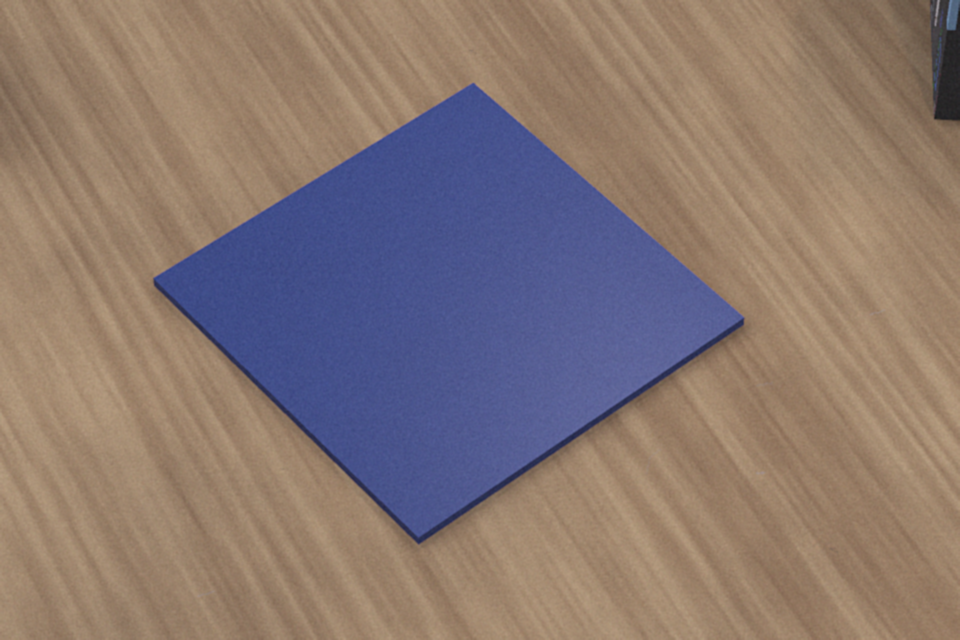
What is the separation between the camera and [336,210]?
0.889 meters

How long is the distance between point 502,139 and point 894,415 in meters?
0.131

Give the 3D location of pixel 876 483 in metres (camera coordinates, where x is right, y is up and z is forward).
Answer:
(0.096, -0.040, 0.837)

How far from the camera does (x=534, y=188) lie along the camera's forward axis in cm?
89.4

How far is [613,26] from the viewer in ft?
3.068

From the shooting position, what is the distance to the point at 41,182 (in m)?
0.899

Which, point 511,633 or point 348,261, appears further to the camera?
point 348,261

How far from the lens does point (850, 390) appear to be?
85.5 centimetres

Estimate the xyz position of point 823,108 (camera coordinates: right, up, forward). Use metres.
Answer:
(0.091, 0.056, 0.916)

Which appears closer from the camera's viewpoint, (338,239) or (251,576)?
(251,576)

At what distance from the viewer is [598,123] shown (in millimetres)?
912

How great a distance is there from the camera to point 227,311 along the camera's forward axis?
867 millimetres

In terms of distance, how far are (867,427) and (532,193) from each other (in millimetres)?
110

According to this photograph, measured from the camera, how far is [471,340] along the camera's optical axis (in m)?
0.861

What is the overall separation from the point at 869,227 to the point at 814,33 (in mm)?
70

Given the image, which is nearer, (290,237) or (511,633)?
(511,633)

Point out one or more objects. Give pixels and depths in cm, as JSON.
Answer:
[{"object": "tile", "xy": [447, 309], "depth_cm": 86.8}]

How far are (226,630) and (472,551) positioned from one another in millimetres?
62
